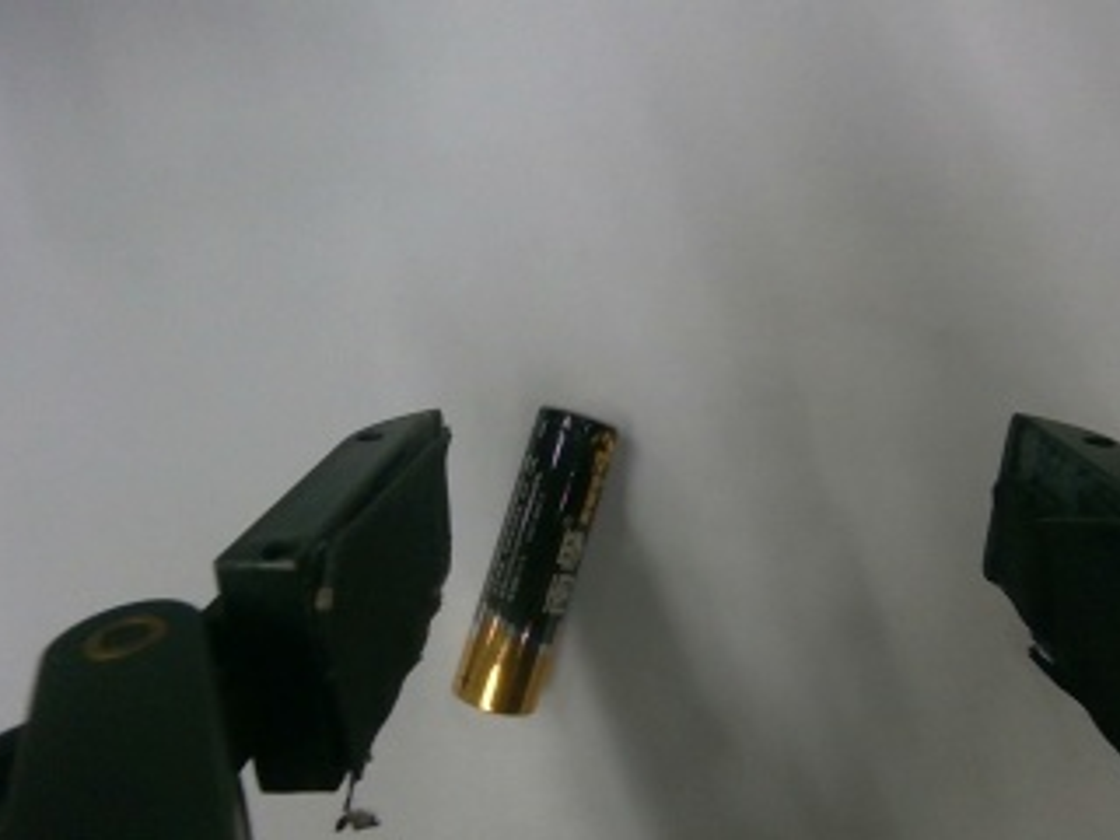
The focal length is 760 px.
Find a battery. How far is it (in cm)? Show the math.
Pixel: (575, 442)
Edges: (490, 711), (581, 417)
Apparent size = sqrt((581 - 490)**2 + (711 - 417)**2) = 308 px
Real size ~ 4.9 cm
Distance from the camera = focal length * real size / apparent size = 760 * 4.9 / 308 = 12.1 cm
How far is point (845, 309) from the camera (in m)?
0.140
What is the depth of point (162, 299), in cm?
14.0
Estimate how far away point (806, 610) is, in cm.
13.4
